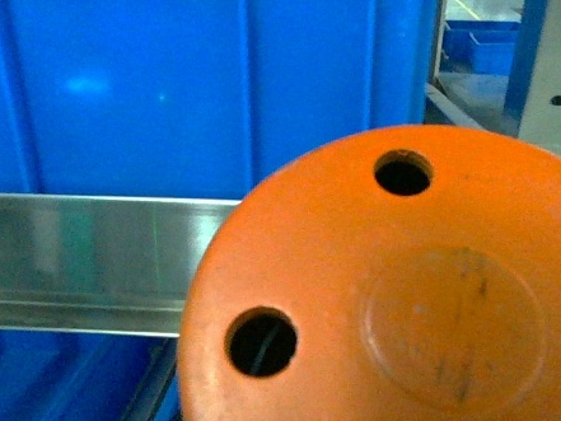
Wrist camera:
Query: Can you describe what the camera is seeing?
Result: A large orange object with dark holes fills the lower right, very close to the camera. Behind it are bright blue panels and a shiny grey metal-looking strip. More blue things can be seen in the background at the top right.
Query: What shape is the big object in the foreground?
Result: Round, like a disc
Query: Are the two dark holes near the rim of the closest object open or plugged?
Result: The two holes look open.
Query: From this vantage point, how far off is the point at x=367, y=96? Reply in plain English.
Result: I'd estimate 266 mm.
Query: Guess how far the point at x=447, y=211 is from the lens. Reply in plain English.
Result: I'd say 73 mm.
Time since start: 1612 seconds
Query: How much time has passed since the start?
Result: 1612 seconds have passed since the start.
